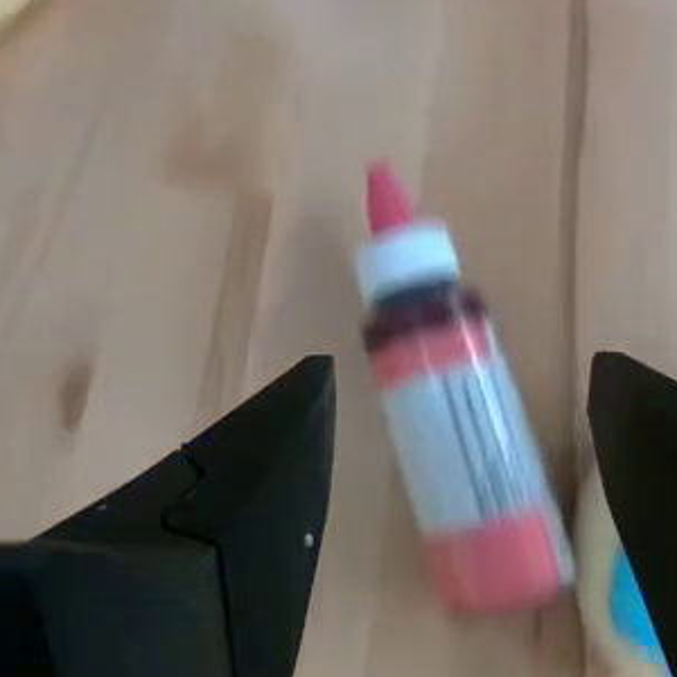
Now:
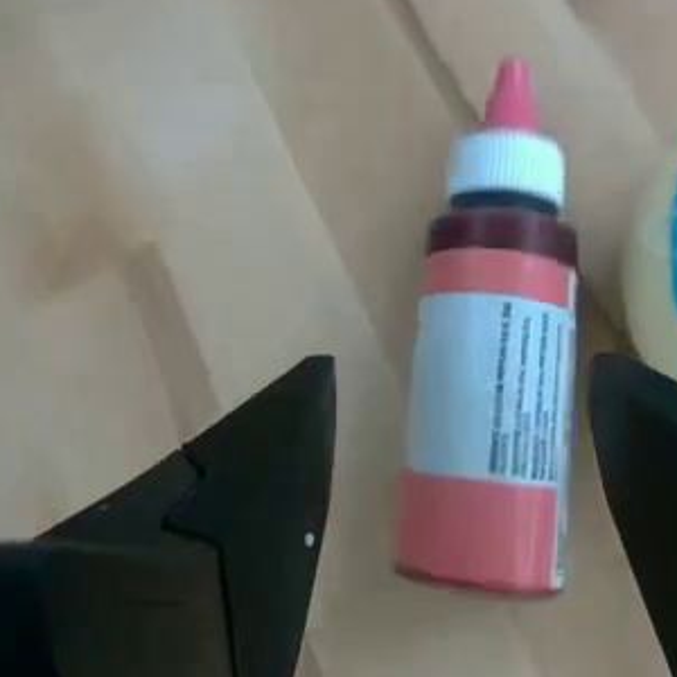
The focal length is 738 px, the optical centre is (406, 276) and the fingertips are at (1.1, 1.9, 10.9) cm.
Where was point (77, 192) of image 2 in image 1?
[235, 115]
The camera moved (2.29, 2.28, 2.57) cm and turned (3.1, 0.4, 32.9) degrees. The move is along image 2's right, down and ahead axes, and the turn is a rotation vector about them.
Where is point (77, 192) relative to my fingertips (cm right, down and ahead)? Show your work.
Match in image 1: (235, 115)
Lens distortion: small
With the camera's turn undone = (235, 115) rotated by (-3.1, -0.4, -32.9) degrees = (182, 273)
Disparity in x = 182 − 77 = 105 px
Pixels from centre = 182 − 406 = -224 px
Depth = (focal length × move right − pixels from centre × move ahead) ÷ disparity = (738 × 2.29 − (-224) × 2.57) ÷ 105 = (1690.02 − (-575.68)) ÷ 105 = 2265.7 ÷ 105 = 21.6 cm
Right of the camera = (x − centre x) × depth ÷ focal length = (77 − 406) × 21.6 ÷ 738 = -9.6 cm
Down from the camera = (y − centre y) × depth ÷ focal length = (192 − 276) × 21.6 ÷ 738 = -2.5 cm
From the fingertips = (right, down, depth) − fingertips = (-9.6, -2.5, 21.6) − (1.1, 1.9, 10.9) = (-10.7, -4.4, 10.7) cm
Would closing now pinch that exact spot? no
